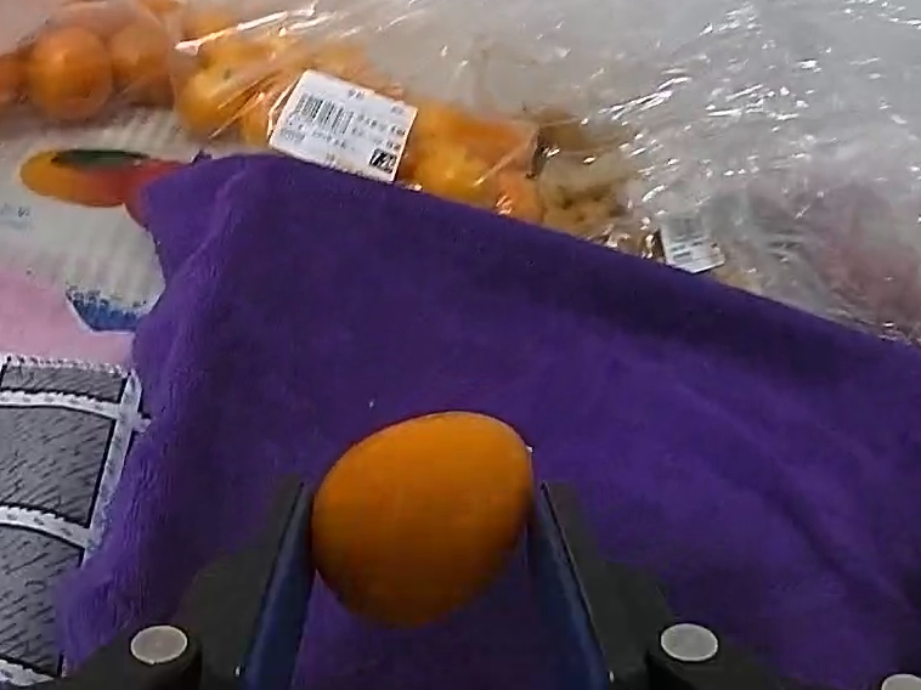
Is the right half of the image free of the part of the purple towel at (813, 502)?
no
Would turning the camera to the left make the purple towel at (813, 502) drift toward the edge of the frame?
yes
